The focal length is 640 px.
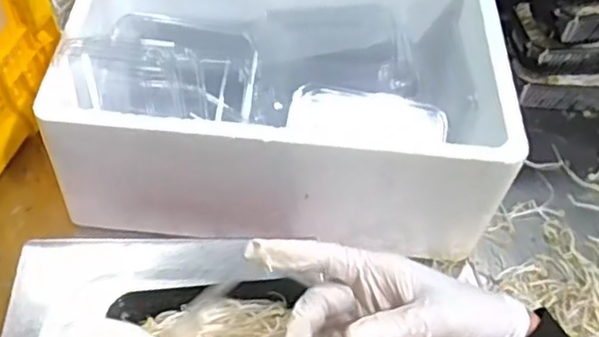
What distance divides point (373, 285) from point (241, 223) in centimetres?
33.3

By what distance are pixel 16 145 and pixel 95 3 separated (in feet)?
0.698

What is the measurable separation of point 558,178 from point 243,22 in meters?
0.460

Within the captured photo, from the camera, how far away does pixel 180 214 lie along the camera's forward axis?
716 mm

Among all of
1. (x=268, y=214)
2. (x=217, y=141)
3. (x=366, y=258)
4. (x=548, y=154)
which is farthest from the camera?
(x=548, y=154)

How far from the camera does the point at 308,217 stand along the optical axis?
692 millimetres

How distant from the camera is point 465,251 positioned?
0.746 m

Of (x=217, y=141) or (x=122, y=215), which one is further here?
(x=122, y=215)

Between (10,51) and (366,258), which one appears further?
(10,51)

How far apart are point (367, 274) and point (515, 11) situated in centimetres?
60.2

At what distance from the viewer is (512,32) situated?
2.882 feet

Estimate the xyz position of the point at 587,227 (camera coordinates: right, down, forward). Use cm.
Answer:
(35.0, 7.1, 81.5)

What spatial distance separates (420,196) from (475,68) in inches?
6.78

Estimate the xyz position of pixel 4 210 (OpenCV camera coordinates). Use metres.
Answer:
(-0.365, 0.052, 0.764)

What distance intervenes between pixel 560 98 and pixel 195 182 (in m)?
0.533

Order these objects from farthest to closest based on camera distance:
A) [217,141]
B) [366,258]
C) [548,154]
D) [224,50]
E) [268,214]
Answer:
1. [548,154]
2. [224,50]
3. [268,214]
4. [217,141]
5. [366,258]

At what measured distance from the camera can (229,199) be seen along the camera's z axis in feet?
2.267

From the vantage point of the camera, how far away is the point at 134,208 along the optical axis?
71.2 cm

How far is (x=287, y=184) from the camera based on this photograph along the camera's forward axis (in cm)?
65.8

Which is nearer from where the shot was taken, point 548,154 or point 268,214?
point 268,214

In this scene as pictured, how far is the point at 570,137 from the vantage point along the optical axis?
2.979ft

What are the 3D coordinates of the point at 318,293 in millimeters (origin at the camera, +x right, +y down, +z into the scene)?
(11, 78, 407)

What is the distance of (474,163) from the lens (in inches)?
24.50
